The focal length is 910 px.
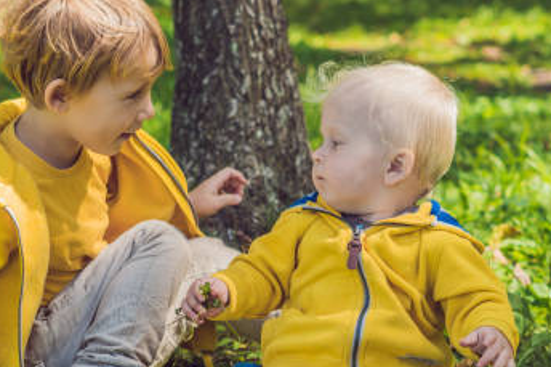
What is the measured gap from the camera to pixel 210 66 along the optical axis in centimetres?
366

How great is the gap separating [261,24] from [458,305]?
5.26 feet

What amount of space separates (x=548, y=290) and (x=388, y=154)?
1.10m

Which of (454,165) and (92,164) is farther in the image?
(454,165)

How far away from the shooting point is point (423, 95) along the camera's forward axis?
8.51 feet

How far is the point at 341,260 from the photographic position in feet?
8.64

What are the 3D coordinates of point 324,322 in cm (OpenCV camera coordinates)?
(14, 39, 257)

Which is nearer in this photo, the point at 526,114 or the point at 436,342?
the point at 436,342

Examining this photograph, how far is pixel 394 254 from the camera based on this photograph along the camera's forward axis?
102 inches

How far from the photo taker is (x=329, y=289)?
104 inches

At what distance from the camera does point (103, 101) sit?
105 inches

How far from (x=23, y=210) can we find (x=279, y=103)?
147 centimetres

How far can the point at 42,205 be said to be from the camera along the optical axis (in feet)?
8.72

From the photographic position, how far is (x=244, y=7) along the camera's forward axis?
3.64m

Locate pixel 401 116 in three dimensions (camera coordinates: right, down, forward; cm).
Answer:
(35, -19, 257)

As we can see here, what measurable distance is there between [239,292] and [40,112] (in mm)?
835

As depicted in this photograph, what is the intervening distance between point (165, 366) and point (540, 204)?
1882 millimetres

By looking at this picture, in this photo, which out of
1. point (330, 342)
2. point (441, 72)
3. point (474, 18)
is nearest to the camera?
point (330, 342)

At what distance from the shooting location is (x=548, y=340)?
117 inches

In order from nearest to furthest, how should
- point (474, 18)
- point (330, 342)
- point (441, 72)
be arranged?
point (330, 342), point (441, 72), point (474, 18)

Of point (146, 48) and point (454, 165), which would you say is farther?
point (454, 165)

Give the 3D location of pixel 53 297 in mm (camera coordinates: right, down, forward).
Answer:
(-712, 365, 2879)

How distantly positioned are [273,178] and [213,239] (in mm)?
606
